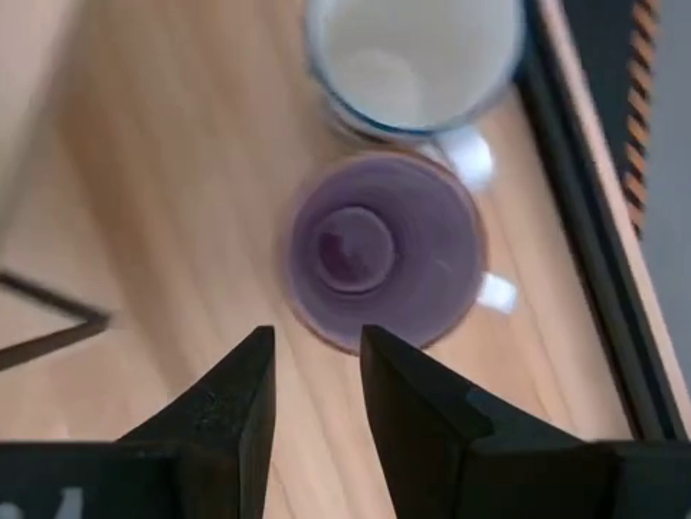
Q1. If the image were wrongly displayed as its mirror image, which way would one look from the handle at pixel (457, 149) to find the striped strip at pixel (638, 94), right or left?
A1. Left.

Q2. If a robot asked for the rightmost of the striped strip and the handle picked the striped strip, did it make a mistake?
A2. No.

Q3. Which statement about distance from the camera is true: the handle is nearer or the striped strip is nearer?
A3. The handle is nearer.

